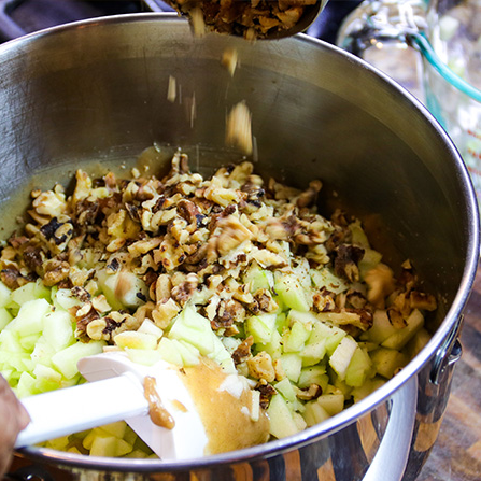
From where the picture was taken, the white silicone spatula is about 43.2 cm away.
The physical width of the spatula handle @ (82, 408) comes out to 1.8 cm.
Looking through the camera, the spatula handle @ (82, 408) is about 41.2 cm away.
